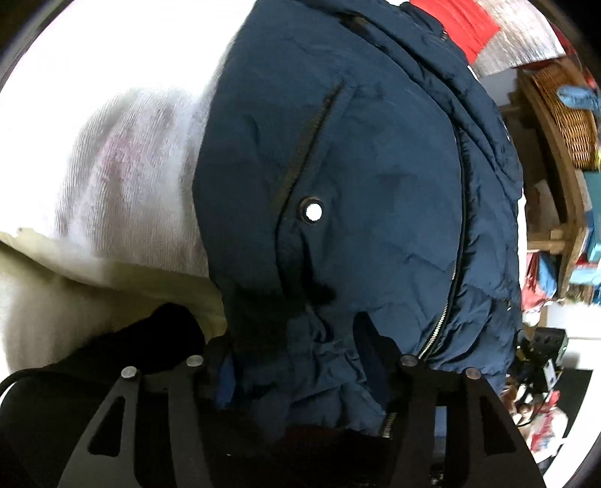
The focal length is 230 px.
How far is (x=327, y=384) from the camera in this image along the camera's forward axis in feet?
0.435

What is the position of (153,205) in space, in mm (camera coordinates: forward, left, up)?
(103, 78, 28)

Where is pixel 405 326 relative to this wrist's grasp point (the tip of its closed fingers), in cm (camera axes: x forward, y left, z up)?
(2.5, -8.0, -1.7)

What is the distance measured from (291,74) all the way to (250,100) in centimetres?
3.7

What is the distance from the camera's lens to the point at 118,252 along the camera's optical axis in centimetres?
9.9

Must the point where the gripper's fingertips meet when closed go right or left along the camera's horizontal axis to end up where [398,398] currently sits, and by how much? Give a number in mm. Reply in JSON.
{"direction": "right", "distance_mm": 32}

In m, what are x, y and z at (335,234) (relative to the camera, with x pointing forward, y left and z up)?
(0.129, -0.020, 0.013)

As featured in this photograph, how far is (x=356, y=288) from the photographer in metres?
0.132

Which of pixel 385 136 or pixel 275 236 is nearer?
pixel 275 236

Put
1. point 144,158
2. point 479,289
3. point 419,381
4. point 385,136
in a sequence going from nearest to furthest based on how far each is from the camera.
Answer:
point 419,381, point 144,158, point 385,136, point 479,289

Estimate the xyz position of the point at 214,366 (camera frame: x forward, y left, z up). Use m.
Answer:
(0.071, 0.030, -0.038)

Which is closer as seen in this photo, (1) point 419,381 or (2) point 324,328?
(1) point 419,381

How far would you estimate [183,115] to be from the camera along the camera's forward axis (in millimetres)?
102

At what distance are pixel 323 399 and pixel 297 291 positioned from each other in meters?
0.081

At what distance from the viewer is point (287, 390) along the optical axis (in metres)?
0.115

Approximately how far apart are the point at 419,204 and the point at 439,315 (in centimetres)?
10.0

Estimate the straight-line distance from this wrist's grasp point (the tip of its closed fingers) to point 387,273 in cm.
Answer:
6.2

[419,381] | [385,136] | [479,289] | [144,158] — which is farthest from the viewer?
[479,289]

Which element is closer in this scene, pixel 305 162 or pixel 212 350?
pixel 212 350

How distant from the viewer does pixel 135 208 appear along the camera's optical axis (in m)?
0.099

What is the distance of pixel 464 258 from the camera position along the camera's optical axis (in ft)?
0.614

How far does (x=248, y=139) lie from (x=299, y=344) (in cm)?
11.3

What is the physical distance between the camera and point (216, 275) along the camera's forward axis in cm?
10.6

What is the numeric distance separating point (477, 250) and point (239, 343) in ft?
0.794

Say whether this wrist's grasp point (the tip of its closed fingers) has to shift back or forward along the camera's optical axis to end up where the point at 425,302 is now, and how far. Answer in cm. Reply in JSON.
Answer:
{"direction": "forward", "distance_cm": 3.3}

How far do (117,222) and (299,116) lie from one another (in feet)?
0.398

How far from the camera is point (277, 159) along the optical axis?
4.54 inches
